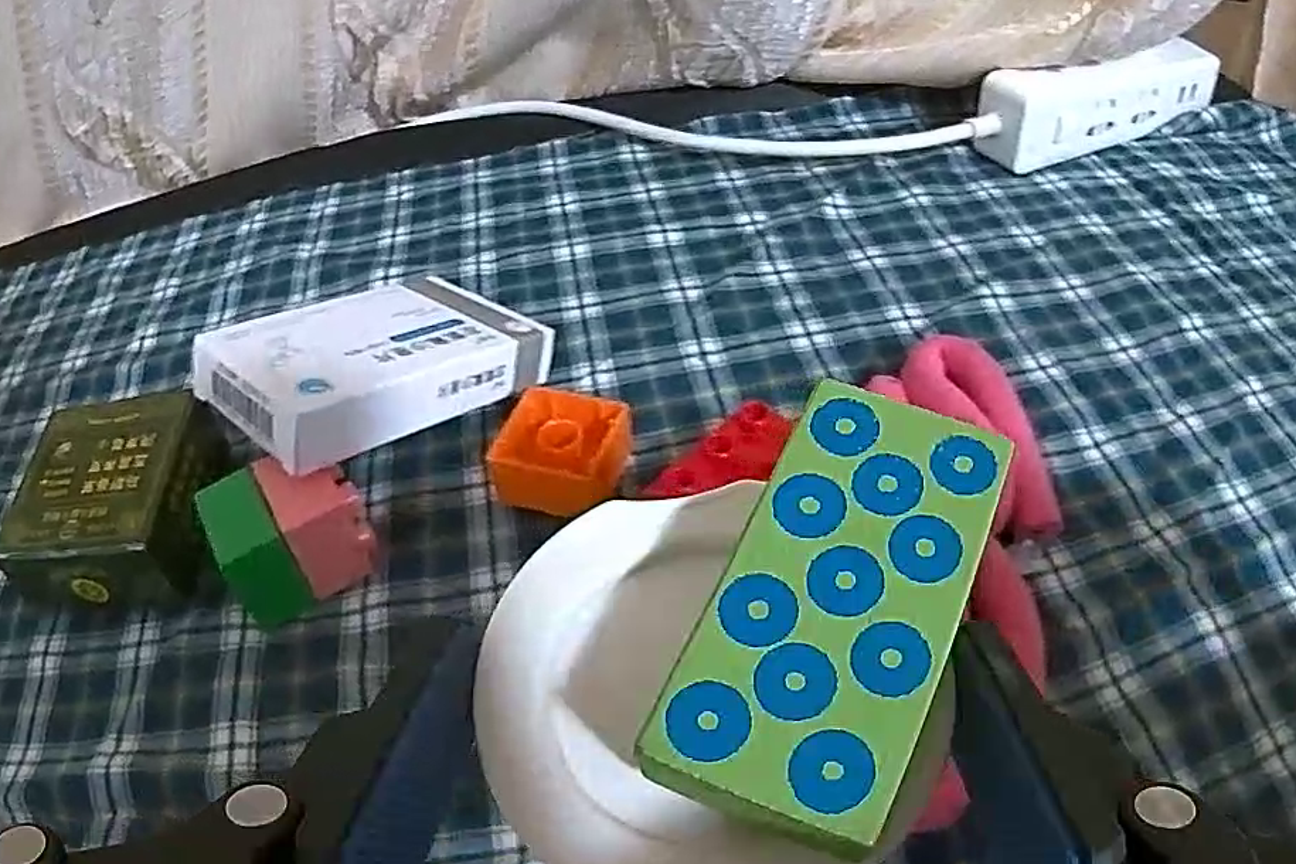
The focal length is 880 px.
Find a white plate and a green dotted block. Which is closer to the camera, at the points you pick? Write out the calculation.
White plate: at (598, 615), depth ≈ 11.9 cm
Green dotted block: at (793, 704), depth ≈ 9.6 cm
Comparison: 9.6 < 11.9
Answer: green dotted block
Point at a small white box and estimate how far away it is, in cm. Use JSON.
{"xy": [330, 378], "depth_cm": 22.3}
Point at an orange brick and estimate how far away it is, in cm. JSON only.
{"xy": [558, 455], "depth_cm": 24.1}
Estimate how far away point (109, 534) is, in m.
0.204
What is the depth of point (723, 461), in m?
0.236
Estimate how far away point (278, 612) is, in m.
0.218
